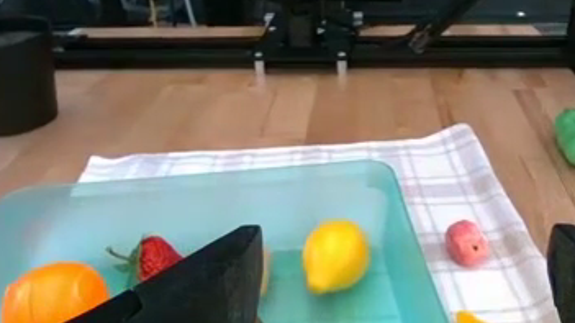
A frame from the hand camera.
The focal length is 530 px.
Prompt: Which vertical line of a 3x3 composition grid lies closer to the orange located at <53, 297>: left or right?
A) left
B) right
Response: A) left

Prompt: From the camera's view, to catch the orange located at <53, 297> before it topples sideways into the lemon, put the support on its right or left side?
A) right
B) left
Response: A) right

